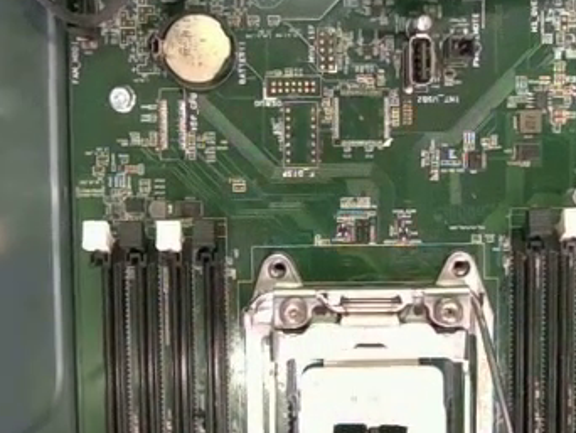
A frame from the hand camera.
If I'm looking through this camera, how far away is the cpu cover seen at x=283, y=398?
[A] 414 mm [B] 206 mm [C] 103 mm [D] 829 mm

[B]

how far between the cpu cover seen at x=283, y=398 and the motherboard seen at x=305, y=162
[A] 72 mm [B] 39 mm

[A]

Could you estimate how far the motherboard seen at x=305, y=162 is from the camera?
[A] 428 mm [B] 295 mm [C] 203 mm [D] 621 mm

[C]

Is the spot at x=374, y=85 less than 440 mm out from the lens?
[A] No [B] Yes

[B]

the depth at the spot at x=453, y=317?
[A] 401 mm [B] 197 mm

[B]

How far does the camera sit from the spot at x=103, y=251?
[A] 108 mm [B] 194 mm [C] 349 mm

[B]

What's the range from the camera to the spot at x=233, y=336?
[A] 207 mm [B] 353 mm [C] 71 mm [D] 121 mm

[A]

